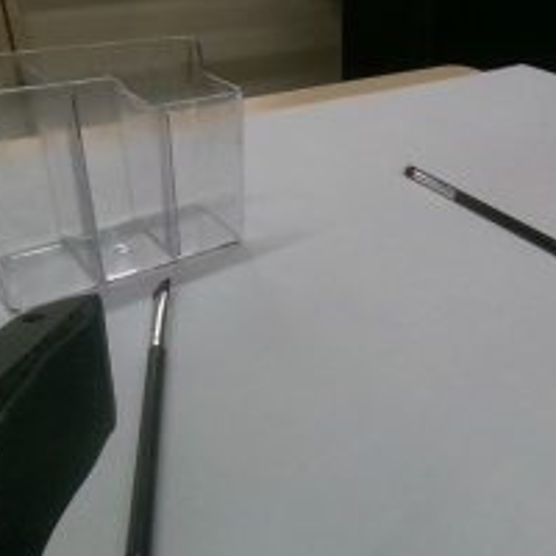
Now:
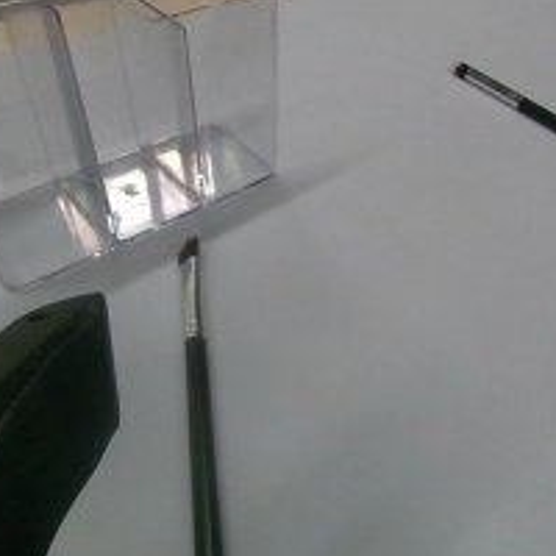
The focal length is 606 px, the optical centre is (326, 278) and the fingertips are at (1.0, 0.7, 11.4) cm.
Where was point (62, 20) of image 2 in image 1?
[79, 117]
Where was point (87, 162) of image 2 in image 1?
[88, 224]
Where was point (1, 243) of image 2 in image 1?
[12, 280]
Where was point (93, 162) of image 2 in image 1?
[91, 220]
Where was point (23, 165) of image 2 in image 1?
[38, 226]
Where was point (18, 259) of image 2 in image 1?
[22, 291]
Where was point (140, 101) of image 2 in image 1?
[136, 185]
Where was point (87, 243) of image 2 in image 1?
[80, 283]
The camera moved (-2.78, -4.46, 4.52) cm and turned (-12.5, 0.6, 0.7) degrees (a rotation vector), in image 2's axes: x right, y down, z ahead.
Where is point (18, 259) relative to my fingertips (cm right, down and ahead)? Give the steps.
Same point in image 1: (22, 291)
Lens distortion: small
Without the rotation = (22, 291) rotated by (12.5, -0.6, -0.7) degrees = (8, 161)
Shift in y = 161 - 259 = -98 px
Pixels from centre = 161 - 278 = -117 px
Depth = (focal length × move down - pixels from centre × move ahead) / shift = (606 × (-4.46) - (-117) × 4.52) / (-98) = (-2702.76 - (-528.84)) / (-98) = -2173.92 / (-98) = 22.2 cm
Right of the camera = (x - centre x) × depth / focal length = (18 - 326) × 22.2 / 606 = -11.3 cm
Down from the camera = (y - centre y) × depth / focal length = (259 - 278) × 22.2 / 606 = -0.7 cm
Offset = (right, down, depth) - fingertips = (-11.3, -0.7, 22.2) - (1.0, 0.7, 11.4) = (-12.3, -1.4, 10.8) cm
Is that point where the fingertips would close? no
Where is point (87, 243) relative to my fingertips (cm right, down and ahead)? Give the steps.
Same point in image 1: (80, 283)
Lens distortion: small
Without the rotation = (80, 283) rotated by (12.5, -0.6, -0.7) degrees = (66, 152)
Shift in y = 152 - 243 = -91 px
Pixels from centre = 152 - 278 = -126 px
Depth = (focal length × move down - pixels from centre × move ahead) / shift = (606 × (-4.46) - (-126) × 4.52) / (-91) = (-2702.76 - (-569.52)) / (-91) = -2133.24 / (-91) = 23.4 cm
Right of the camera = (x - centre x) × depth / focal length = (87 - 326) × 23.4 / 606 = -9.2 cm
Down from the camera = (y - centre y) × depth / focal length = (243 - 278) × 23.4 / 606 = -1.4 cm
Offset = (right, down, depth) - fingertips = (-9.2, -1.4, 23.4) - (1.0, 0.7, 11.4) = (-10.2, -2.1, 12.0) cm
Is that point where the fingertips would close? no
